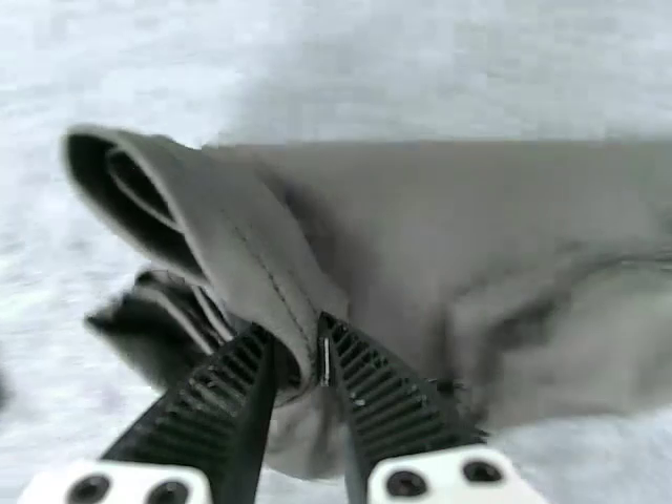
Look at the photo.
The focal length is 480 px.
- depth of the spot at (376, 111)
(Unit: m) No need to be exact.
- 0.20 metres
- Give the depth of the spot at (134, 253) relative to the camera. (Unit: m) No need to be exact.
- 0.21 metres
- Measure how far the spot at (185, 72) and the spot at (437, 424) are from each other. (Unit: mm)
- 164 millimetres
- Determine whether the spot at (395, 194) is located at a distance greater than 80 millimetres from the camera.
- yes
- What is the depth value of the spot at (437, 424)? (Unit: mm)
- 85 millimetres
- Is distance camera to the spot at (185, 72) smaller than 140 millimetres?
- no
